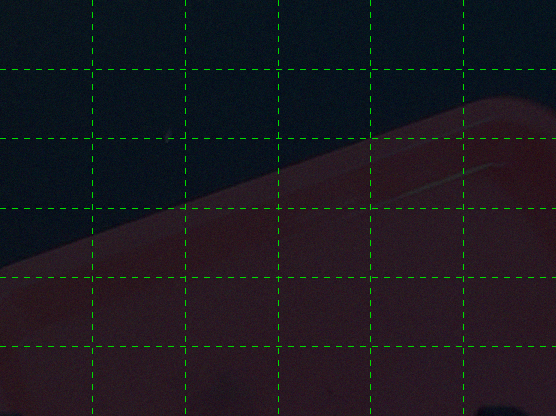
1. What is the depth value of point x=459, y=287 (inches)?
Measured from the camera, point x=459, y=287 is 19.2 inches away.
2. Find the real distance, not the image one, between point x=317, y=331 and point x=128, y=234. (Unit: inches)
The 3D distance between point x=317, y=331 and point x=128, y=234 comes to 4.1 inches.
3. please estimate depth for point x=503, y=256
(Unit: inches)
Looking through the camera, point x=503, y=256 is about 19.7 inches away.
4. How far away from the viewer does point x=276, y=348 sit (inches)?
Measured from the camera, point x=276, y=348 is 18.2 inches away.
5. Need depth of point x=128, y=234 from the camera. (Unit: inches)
Point x=128, y=234 lies at roughly 18.1 inches from the camera.
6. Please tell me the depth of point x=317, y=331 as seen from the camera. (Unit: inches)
The camera sees point x=317, y=331 at a depth of 18.5 inches.
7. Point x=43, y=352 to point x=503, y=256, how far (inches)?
The real-world distance between point x=43, y=352 and point x=503, y=256 is approximately 9.5 inches.
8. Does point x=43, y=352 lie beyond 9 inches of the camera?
Yes
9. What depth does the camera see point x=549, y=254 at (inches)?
The camera sees point x=549, y=254 at a depth of 19.8 inches.
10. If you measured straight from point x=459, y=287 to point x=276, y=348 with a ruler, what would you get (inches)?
The direct distance between point x=459, y=287 and point x=276, y=348 works out to 4.0 inches.
